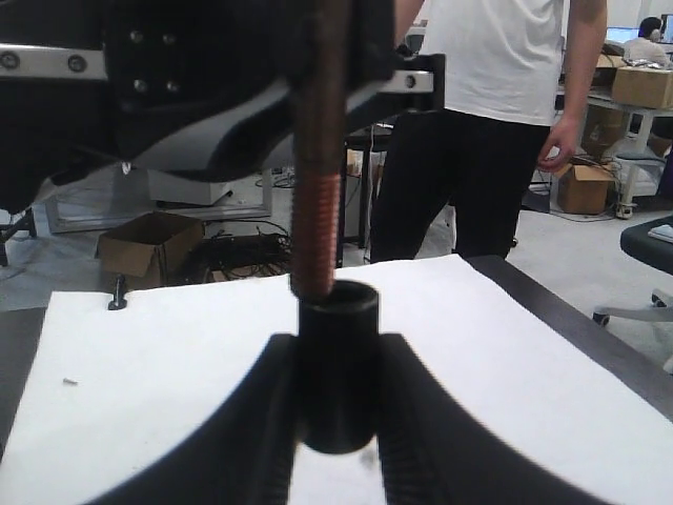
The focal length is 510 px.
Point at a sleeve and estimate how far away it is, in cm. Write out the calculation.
Location: (337, 363)
Edge pixels: (333, 454), (343, 280)
Size in the image = √((343 − 333)² + (454 − 280)²) = 174 px
Actual size ≈ 3.6 cm
Distance = focal length × actual size ÷ size in the image = 510 × 3.6 ÷ 174 = 10.6 cm
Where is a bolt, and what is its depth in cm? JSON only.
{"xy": [318, 201], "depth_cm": 10.0}
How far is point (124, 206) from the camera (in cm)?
296.3
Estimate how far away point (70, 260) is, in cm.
238.1
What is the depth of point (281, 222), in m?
2.867
